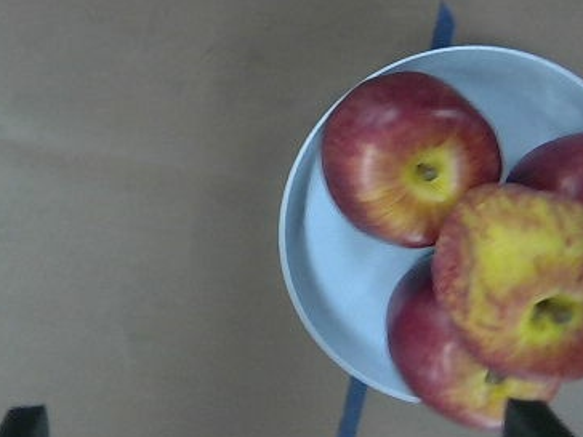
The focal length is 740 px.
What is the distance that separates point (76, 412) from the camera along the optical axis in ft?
1.300

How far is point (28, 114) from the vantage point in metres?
0.356

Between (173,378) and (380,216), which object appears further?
(173,378)

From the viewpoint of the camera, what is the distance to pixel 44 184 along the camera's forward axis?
0.365m

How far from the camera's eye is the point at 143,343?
0.391 meters

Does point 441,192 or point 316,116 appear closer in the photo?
point 441,192

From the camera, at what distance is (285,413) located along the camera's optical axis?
1.340ft

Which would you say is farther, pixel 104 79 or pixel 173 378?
pixel 173 378

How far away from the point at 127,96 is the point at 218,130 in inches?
1.91

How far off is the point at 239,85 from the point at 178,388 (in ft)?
0.536

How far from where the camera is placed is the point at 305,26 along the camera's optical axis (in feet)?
1.182

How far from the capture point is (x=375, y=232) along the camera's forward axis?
32.3cm

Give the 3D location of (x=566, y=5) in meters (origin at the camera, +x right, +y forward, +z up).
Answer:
(0.136, 0.371, 0.106)

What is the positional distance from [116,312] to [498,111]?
22.0cm

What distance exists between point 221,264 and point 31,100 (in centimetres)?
12.8

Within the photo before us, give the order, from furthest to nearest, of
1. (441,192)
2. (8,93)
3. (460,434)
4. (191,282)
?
(460,434)
(191,282)
(8,93)
(441,192)

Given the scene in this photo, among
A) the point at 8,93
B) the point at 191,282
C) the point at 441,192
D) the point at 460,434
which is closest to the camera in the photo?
the point at 441,192

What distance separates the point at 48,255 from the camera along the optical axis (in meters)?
0.374

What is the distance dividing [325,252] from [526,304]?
0.388 ft

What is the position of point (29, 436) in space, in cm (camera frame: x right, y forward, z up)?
(-4.7, 13.2, -3.9)

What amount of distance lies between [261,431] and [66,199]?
16.2 centimetres

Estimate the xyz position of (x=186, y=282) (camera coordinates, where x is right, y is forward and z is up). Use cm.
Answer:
(-5.4, 38.5, -3.3)

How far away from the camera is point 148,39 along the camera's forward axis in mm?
354
